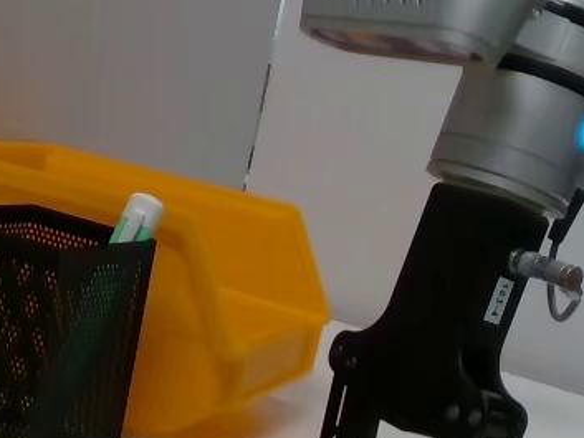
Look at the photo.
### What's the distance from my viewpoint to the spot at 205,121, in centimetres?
approx. 85.3 centimetres

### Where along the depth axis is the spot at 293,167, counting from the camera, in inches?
approx. 36.7 inches

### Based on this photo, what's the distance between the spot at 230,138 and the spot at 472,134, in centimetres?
approx. 56.5 centimetres

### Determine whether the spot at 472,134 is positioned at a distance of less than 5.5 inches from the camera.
nope

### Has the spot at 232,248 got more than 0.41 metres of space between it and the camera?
yep

